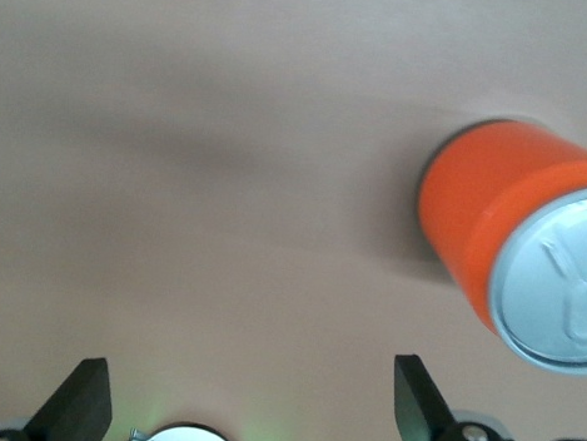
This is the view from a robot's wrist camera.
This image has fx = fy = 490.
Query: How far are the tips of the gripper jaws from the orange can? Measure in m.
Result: around 0.294 m
